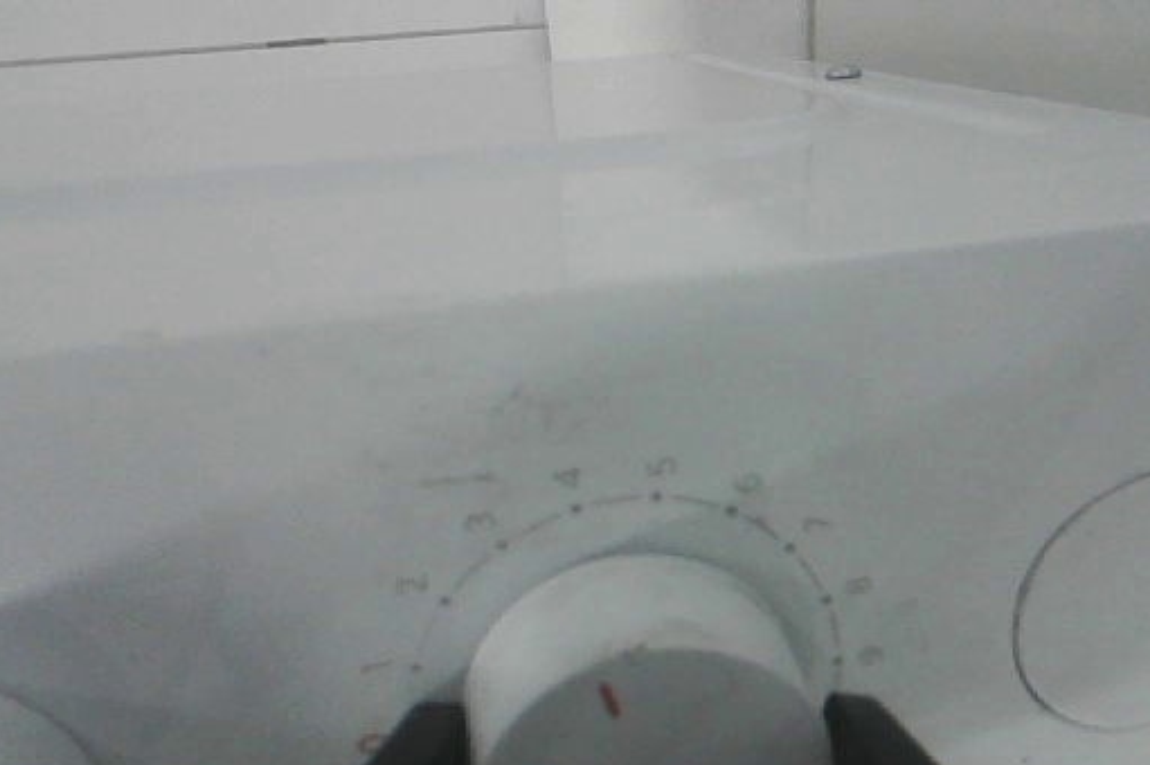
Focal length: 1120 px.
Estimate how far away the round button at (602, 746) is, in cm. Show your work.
Actual size ≈ 3.4 cm
Edges: (474, 754), (825, 733)
Apparent size = √((825 − 474)² + (754 − 733)²) = 352 px
Depth = focal length × actual size / apparent size = 1120 × 3.4 / 352 = 10.8 cm
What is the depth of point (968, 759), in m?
0.14
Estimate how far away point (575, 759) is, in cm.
10.6
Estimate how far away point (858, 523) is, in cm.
12.1
